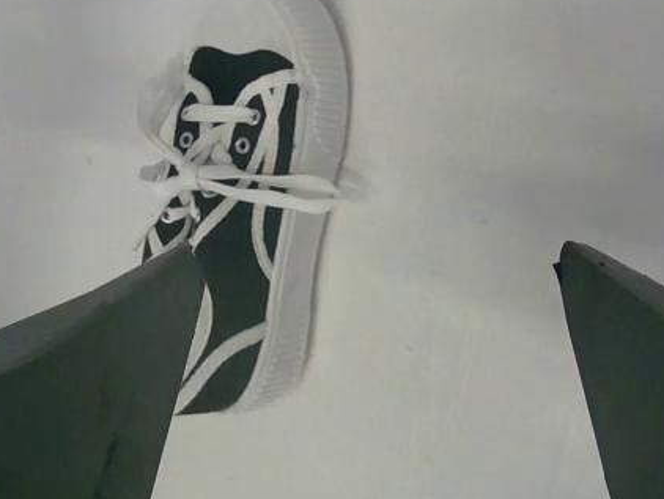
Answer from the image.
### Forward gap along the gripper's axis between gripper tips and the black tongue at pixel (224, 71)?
7.0 in forward.

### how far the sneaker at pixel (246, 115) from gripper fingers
The gap is 7.4 in.

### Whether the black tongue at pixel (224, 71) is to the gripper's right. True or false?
false

